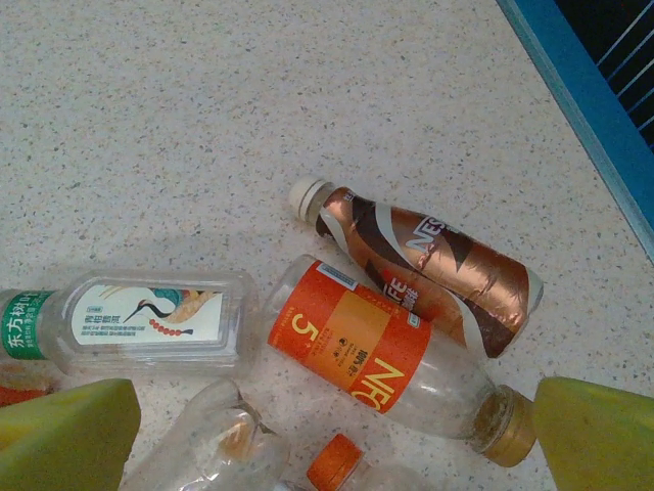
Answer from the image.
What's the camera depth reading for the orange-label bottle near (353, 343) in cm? 20.6 cm
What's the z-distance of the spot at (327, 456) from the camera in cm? 21.2 cm
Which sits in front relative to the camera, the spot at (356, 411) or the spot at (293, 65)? The spot at (356, 411)
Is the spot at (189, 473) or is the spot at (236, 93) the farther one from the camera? The spot at (236, 93)
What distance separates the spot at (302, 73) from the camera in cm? 34.1 cm
